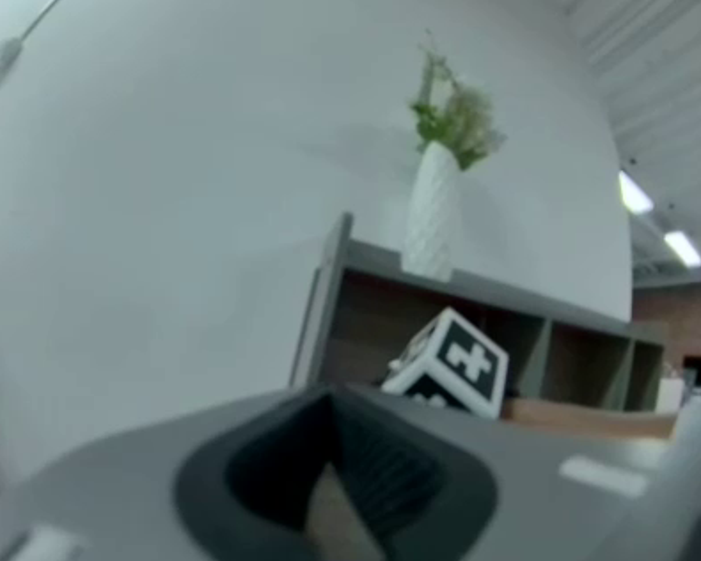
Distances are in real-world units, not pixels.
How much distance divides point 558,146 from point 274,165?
0.741 metres

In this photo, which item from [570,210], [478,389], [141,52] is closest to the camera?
[478,389]

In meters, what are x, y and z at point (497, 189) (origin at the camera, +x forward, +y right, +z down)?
(0.503, 0.308, -0.183)

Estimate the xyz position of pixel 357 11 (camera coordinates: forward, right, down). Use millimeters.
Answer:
(459, 33, -638)

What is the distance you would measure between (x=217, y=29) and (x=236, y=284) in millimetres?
540

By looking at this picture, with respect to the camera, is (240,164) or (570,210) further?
(570,210)

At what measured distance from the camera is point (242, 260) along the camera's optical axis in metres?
0.374

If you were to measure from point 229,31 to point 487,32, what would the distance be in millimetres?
731

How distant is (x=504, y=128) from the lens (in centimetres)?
53.1

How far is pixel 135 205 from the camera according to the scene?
33.3cm

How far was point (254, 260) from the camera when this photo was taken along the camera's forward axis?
1.242ft

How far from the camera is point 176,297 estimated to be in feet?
1.135

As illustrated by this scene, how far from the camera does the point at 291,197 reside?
1.303ft

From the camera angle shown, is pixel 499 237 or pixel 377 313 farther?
pixel 499 237

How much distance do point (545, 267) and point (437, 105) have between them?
0.415 meters

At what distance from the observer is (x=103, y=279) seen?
31.6 centimetres

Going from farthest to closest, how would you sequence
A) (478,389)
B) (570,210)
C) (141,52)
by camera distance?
(570,210) > (141,52) > (478,389)

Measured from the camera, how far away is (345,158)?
424mm

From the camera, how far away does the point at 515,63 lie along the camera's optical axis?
583mm

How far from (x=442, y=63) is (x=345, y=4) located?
43.2cm

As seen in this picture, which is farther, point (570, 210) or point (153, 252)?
point (570, 210)

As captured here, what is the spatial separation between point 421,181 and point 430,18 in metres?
0.604

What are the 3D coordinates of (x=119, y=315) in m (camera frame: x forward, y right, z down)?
(0.322, -0.346, 0.061)
